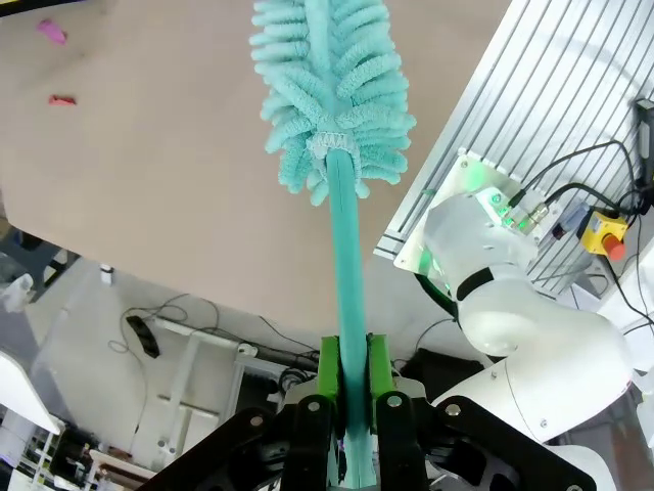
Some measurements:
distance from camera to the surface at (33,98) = 35 cm.
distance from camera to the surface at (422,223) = 63 cm.
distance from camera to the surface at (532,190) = 56 cm.
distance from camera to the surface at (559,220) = 61 cm.
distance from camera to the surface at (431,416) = 10 cm.
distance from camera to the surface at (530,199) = 55 cm.
